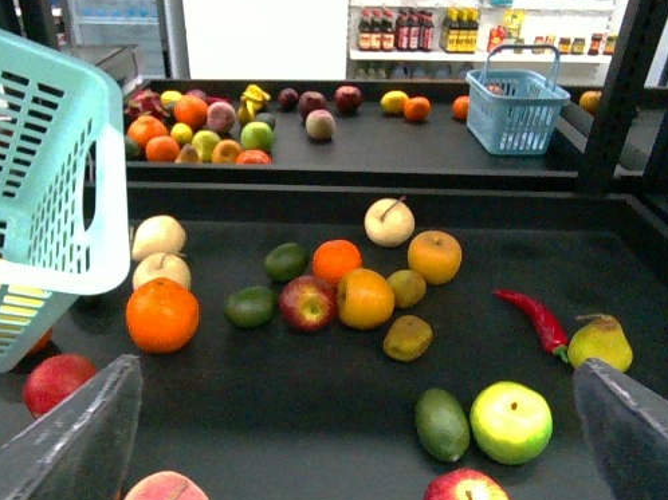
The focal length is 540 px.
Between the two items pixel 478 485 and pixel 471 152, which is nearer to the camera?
pixel 478 485

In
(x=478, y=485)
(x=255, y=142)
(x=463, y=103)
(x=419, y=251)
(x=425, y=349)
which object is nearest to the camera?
(x=478, y=485)

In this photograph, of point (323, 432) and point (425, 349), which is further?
point (425, 349)

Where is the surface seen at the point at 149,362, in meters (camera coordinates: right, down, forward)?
(-0.247, 0.151, 0.702)

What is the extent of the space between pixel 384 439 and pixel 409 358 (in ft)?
0.43

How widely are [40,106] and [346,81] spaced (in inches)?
54.45

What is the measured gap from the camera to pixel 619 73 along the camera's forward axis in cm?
94.4

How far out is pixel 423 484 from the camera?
55.1 centimetres

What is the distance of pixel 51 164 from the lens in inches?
21.85

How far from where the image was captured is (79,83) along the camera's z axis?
0.51 meters

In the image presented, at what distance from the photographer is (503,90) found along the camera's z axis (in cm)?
159.6

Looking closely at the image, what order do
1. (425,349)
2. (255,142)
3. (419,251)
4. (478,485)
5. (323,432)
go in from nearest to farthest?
(478,485) < (323,432) < (425,349) < (419,251) < (255,142)

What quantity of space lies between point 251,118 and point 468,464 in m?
1.17

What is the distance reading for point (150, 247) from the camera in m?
0.86

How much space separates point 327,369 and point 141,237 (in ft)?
1.28

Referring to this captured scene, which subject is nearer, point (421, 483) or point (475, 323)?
point (421, 483)

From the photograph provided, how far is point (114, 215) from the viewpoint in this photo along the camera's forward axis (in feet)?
1.34

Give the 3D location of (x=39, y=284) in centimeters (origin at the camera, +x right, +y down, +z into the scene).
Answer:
(-19.3, 2.3, 33.9)

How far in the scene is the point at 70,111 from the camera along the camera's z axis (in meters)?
0.53

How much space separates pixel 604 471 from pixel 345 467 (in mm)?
517

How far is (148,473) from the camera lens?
55.5 cm

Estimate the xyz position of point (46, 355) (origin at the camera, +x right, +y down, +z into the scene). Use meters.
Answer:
(-0.388, 0.143, 0.698)

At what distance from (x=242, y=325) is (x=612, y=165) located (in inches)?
30.03
